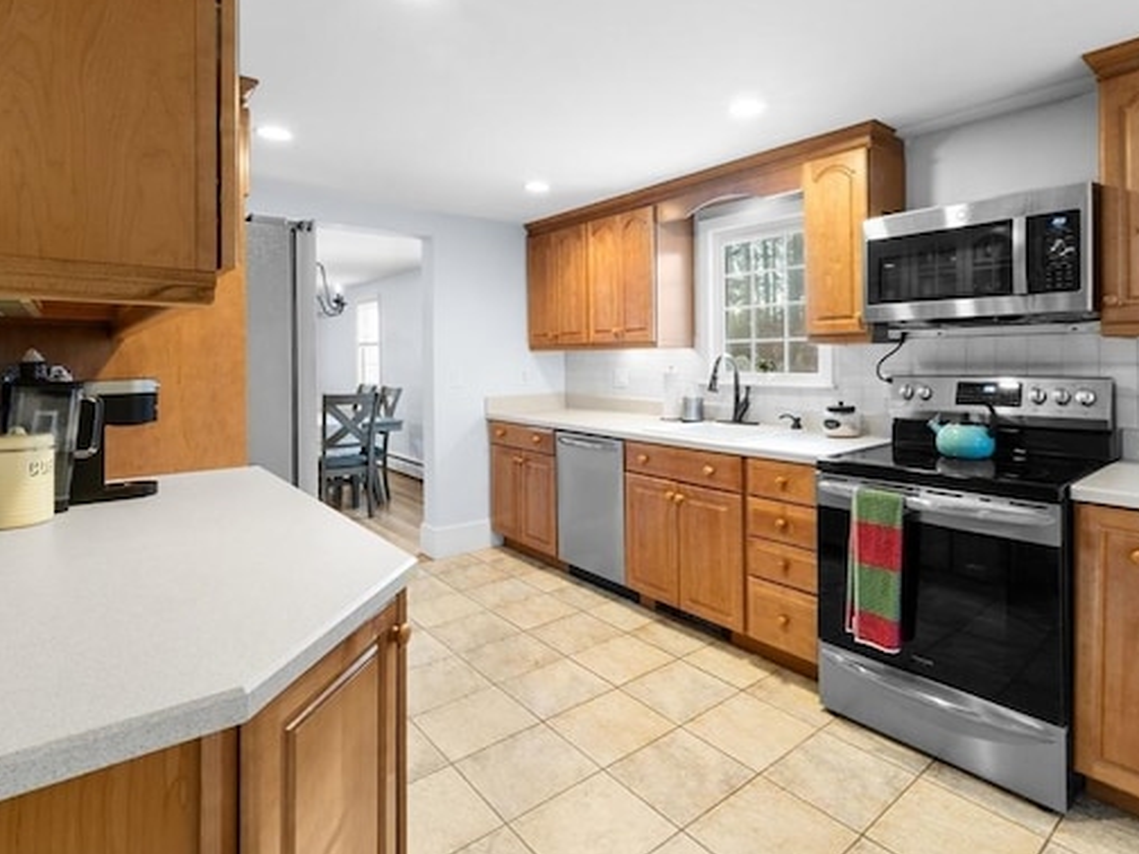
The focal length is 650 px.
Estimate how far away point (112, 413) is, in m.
1.807
